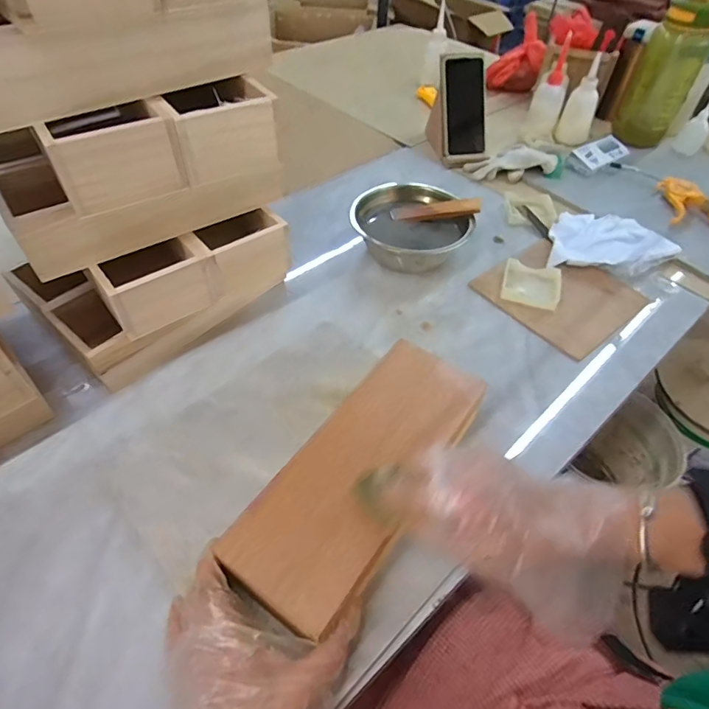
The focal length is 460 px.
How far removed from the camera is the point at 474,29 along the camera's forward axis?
2.302m

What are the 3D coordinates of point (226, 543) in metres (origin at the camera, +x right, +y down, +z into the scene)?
(-0.095, 0.141, 0.345)

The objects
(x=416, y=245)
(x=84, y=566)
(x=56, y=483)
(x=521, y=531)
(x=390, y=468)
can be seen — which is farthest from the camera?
(x=416, y=245)

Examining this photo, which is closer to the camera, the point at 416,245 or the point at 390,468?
the point at 390,468

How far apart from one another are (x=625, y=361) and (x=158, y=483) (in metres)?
0.545

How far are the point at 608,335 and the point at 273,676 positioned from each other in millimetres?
531

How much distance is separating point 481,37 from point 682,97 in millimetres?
1800

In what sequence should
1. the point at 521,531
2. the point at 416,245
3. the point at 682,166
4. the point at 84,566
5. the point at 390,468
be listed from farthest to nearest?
1. the point at 682,166
2. the point at 416,245
3. the point at 84,566
4. the point at 390,468
5. the point at 521,531

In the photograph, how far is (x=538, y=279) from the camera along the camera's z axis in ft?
2.179

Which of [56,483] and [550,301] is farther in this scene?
[550,301]

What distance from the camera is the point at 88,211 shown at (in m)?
0.402

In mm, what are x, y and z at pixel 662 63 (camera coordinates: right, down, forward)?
(594, -560, 893)

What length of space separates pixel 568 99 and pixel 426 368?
2.619 ft

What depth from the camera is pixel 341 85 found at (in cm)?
114.8

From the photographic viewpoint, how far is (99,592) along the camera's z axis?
0.383m

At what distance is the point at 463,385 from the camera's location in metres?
0.448

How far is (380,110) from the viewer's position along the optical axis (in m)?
1.158

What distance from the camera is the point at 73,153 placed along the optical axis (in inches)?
14.51

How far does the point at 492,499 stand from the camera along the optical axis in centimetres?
28.7

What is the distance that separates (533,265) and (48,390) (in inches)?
26.01

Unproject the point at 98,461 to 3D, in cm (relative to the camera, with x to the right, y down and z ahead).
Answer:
(-25.1, 10.5, 45.5)

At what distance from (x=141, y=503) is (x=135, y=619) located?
0.097 m

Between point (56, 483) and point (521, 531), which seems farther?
point (56, 483)
